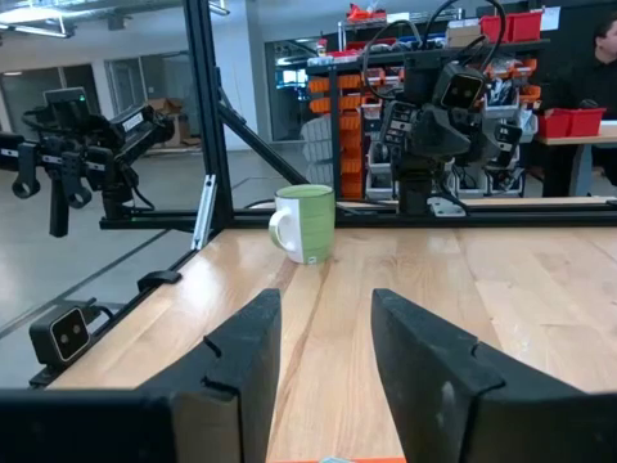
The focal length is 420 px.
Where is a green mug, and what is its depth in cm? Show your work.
Location: (301, 225)
Opposite edges: (302, 185), (302, 263)
Size in the image = 263 - 185 = 78 px
True size ≈ 11.8 cm
Distance = focal length · true size / size in the image = 420 · 11.8 / 78 = 63.5 cm
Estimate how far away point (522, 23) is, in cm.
199.6
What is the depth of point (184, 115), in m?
5.29
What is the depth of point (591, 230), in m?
0.65
